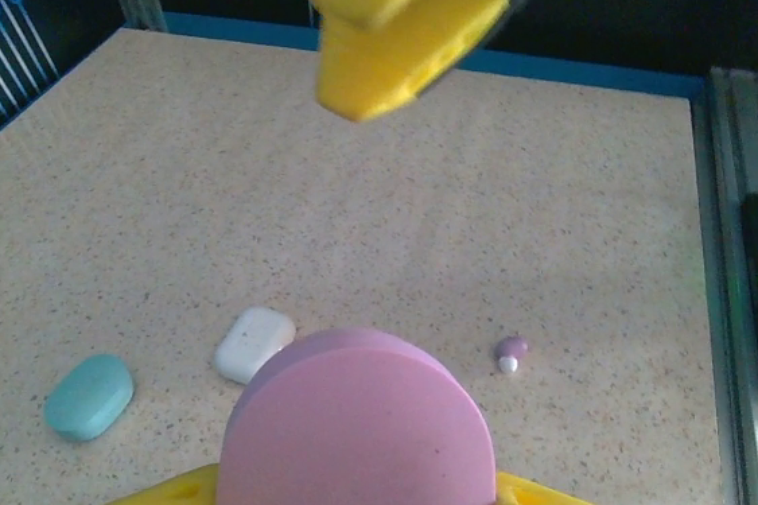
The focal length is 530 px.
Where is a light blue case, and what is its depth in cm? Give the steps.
Pixel: (94, 392)
Edge pixels: (67, 375), (113, 421)
Apparent span = sqrt((113 - 67)^2 + (421 - 375)^2) = 65 px
True span: about 4.4 cm
Distance from the camera = focal length * true span / apparent span = 530 * 4.4 / 65 = 35.9 cm
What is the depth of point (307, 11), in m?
0.673
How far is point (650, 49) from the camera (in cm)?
57.3
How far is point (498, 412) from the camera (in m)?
0.345
